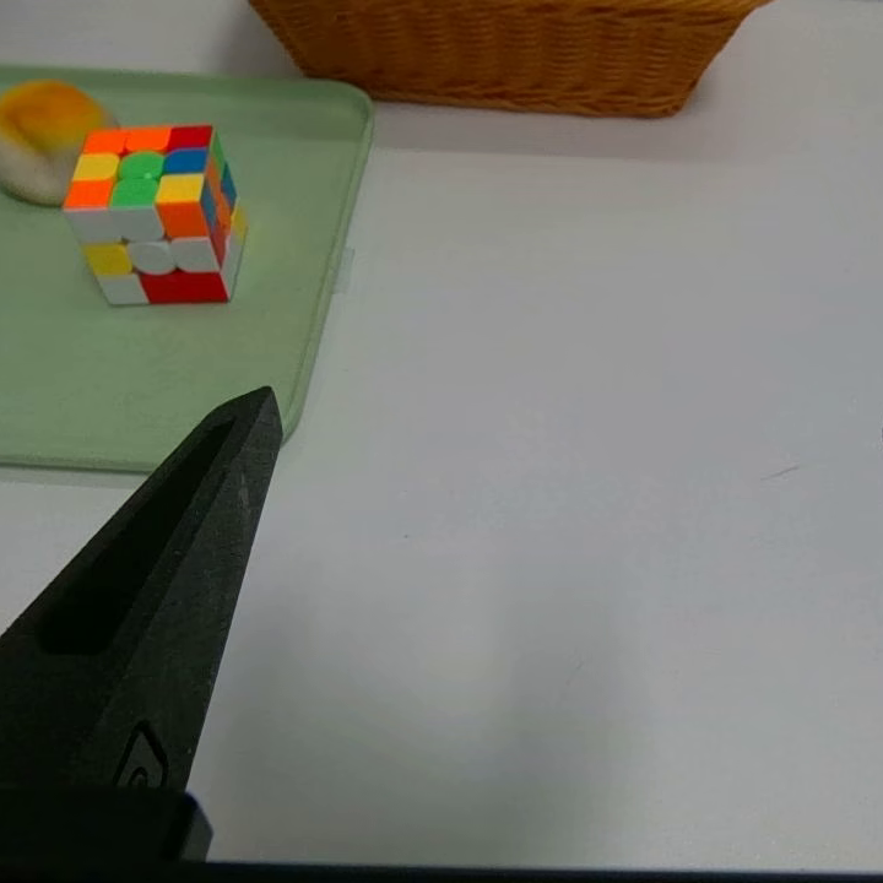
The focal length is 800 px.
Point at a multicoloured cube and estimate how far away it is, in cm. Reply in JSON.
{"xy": [153, 210], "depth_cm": 32.2}
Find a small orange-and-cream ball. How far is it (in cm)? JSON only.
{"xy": [44, 114], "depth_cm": 37.9}
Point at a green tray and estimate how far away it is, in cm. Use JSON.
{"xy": [93, 378], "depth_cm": 33.9}
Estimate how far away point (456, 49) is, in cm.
42.8
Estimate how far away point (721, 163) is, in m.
0.442
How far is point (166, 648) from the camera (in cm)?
8.0
